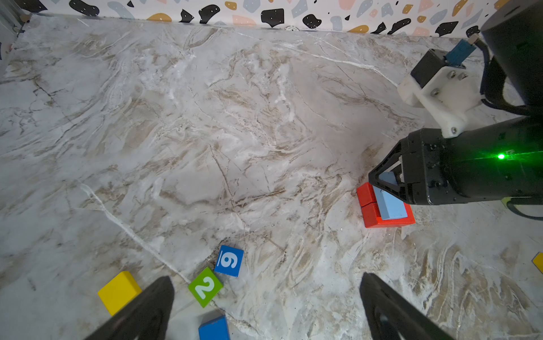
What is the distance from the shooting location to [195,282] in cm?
22.6

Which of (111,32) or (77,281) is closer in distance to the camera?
(77,281)

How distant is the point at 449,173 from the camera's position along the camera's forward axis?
0.564 ft

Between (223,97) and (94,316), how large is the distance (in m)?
0.34

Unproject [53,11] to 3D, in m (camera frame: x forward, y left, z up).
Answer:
(0.391, 0.436, 0.319)

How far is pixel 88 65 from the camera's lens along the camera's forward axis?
13.44 inches

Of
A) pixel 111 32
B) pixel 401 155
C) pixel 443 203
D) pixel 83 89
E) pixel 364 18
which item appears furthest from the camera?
pixel 364 18

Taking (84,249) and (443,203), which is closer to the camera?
(443,203)

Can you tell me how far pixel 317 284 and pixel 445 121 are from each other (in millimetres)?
220

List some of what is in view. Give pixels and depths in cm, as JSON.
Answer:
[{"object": "plain blue block", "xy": [214, 327], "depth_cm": 21.2}, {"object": "yellow cube", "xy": [119, 291], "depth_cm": 21.4}, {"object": "light blue block", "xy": [392, 206], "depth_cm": 25.9}]

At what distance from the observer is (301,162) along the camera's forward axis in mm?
322

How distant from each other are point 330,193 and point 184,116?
272mm

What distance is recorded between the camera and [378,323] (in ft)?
0.26

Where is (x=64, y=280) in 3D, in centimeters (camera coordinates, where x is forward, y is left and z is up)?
(22.3, 23.9, -11.0)

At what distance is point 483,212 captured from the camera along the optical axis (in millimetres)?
330

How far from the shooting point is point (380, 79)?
0.43m

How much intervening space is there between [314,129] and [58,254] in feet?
1.30

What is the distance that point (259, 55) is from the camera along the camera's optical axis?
0.41 metres
